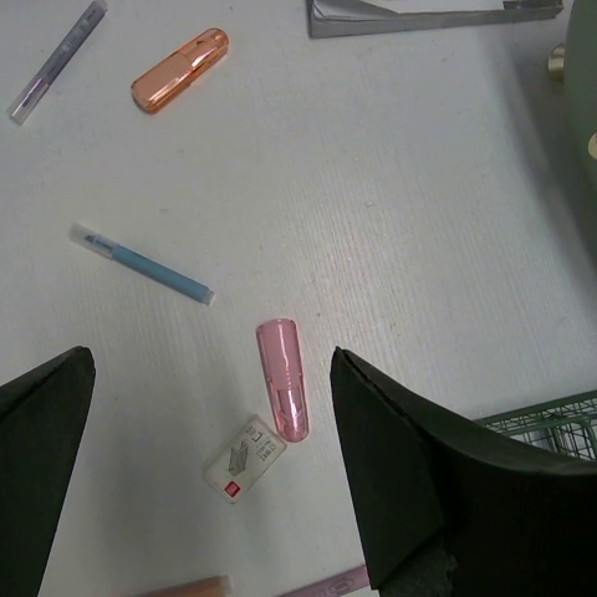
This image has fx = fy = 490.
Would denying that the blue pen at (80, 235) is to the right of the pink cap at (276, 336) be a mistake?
No.

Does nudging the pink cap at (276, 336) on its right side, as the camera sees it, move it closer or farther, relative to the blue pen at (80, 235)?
Closer.

